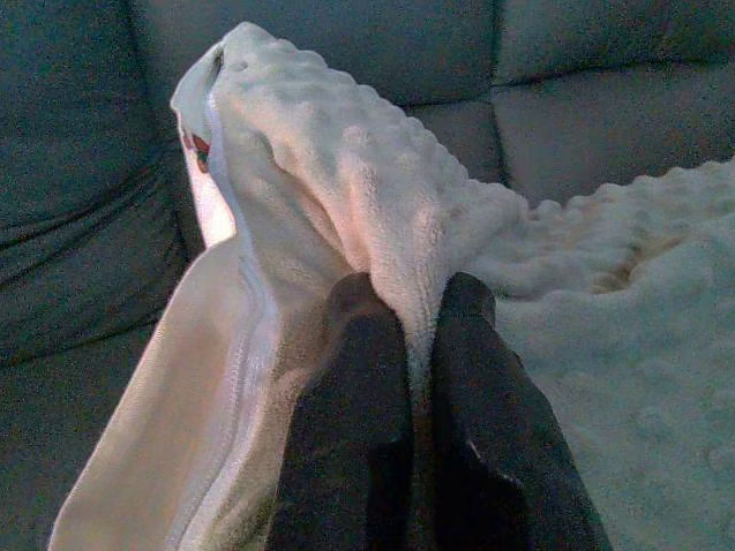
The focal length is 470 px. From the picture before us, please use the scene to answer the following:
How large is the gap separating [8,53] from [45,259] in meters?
0.244

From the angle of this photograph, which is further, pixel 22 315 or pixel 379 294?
pixel 22 315

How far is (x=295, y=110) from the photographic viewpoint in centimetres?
13.6

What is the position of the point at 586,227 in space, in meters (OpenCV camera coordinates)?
(0.072, -0.016, 0.151)

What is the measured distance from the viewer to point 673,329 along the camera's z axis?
113 millimetres

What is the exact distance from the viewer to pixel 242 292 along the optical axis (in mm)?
107

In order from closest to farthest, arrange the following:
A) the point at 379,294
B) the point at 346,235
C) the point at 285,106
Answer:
the point at 379,294
the point at 346,235
the point at 285,106

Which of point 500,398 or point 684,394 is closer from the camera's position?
point 500,398

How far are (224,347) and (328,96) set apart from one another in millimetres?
90

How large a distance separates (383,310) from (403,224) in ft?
0.082

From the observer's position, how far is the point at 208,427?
0.092m

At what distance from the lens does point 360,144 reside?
12.6 centimetres

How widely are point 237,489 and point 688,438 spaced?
89 millimetres

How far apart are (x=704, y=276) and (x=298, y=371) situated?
0.347 feet

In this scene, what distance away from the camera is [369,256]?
3.80 inches

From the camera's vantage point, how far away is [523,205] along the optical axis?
0.145m

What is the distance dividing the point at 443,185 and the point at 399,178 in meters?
0.026

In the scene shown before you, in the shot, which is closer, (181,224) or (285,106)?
(285,106)

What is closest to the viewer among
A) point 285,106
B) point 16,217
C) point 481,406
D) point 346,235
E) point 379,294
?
point 481,406

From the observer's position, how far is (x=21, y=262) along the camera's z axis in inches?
23.31

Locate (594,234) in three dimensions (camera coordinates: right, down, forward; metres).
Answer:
(0.072, -0.013, 0.146)

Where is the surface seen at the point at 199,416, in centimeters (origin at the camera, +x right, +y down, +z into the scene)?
(-3.6, 3.0, 9.9)

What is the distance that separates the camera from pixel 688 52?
0.888 metres
